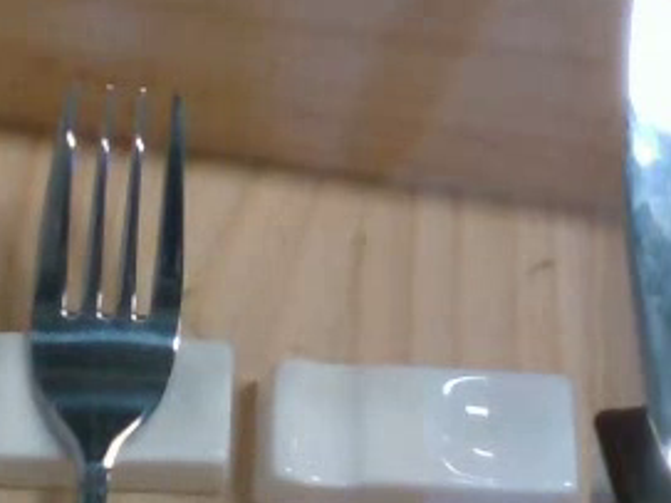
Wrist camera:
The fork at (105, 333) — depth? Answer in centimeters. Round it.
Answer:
33 cm
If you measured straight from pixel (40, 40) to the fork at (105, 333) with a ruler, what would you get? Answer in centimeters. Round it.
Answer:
8 cm
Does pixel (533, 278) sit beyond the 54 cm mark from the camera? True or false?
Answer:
false
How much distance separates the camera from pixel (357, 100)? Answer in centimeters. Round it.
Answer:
37 cm
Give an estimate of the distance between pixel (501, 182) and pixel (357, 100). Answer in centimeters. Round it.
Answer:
5 cm
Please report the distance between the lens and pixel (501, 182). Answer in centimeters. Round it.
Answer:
40 cm
